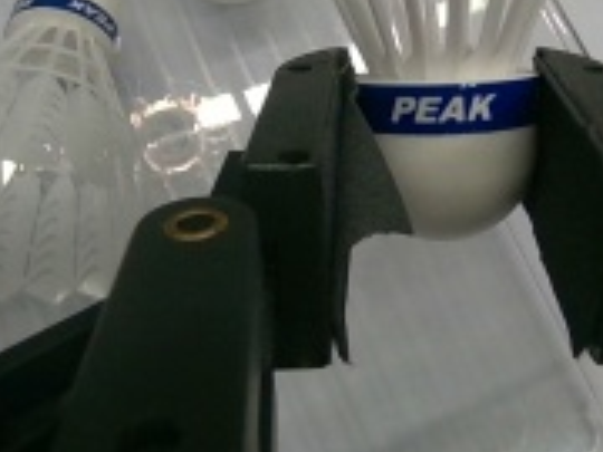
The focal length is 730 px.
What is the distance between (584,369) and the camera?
0.195 m

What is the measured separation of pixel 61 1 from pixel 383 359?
120 mm

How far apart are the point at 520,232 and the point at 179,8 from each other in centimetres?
11.9

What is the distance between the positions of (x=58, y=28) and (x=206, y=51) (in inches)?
1.80

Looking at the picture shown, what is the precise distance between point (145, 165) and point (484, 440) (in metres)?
0.116

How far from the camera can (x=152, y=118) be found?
8.13 inches

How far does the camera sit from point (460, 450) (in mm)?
190

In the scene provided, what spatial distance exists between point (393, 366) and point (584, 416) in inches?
2.12

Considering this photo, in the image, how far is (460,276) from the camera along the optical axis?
0.200m

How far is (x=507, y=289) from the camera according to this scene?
0.654 feet

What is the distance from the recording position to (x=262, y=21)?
21.5 centimetres

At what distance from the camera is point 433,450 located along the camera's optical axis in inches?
7.46

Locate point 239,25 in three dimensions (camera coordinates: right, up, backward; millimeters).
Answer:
(-18, 59, -214)

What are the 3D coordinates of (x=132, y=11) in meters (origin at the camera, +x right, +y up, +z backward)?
(-0.048, 0.062, -0.213)

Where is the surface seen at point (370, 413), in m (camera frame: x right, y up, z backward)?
(0.018, -0.048, -0.191)

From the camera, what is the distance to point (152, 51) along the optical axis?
0.211 metres

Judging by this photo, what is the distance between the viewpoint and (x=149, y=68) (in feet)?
0.689
